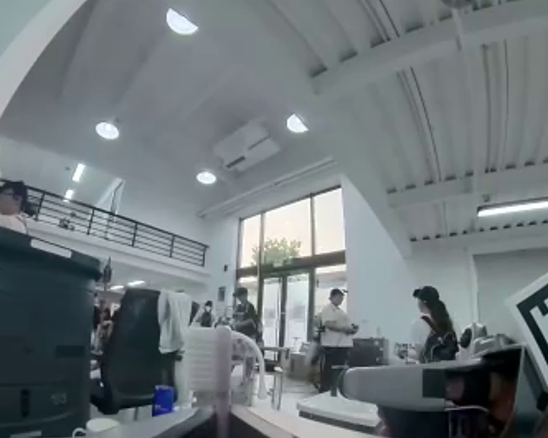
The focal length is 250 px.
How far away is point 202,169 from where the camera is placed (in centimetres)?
684.3

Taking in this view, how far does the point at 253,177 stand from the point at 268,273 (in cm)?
257.9

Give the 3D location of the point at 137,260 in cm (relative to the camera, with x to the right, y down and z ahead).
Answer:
(-327.8, 90.1, 538.5)

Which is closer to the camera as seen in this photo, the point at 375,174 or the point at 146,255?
the point at 375,174

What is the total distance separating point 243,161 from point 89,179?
12.930ft

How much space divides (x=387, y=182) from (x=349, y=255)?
2432mm

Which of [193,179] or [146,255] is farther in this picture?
[193,179]

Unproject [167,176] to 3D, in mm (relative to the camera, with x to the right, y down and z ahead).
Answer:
(-2877, -1289, 6605)

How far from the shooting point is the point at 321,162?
5.890 meters

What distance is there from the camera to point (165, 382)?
1.027 m

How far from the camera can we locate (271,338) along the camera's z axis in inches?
222.83

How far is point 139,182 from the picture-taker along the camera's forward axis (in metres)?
6.087

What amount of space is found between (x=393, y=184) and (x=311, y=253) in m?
3.270

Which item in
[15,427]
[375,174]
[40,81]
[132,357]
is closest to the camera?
[15,427]

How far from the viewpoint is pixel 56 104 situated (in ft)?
13.440

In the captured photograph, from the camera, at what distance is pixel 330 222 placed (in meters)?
6.109

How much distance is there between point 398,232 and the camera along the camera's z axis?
3.791m
